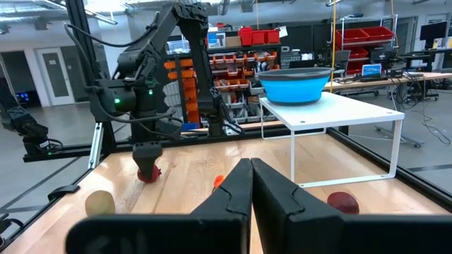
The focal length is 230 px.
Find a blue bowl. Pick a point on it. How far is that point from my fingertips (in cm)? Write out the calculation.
Where the fingertips would meet: at (249, 167), depth ≈ 10.9 cm
Blue bowl: at (294, 85), depth ≈ 53.1 cm
Forward = object depth - fingertip depth = 53.1 - 10.9 = 42.2 cm
Right of the fingertips ≈ 14.6 cm
Down from the fingertips ≈ -11.8 cm
Total distance = sqrt(forward^2 + right^2 + down^2) = sqrt(42.2^2 + 14.6^2 + (-11.8)^2) = 46.2 cm
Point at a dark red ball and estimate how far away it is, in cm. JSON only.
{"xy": [341, 200], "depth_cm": 35.2}
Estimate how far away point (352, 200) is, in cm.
35.0
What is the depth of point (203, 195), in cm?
47.2
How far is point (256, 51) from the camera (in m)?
2.217
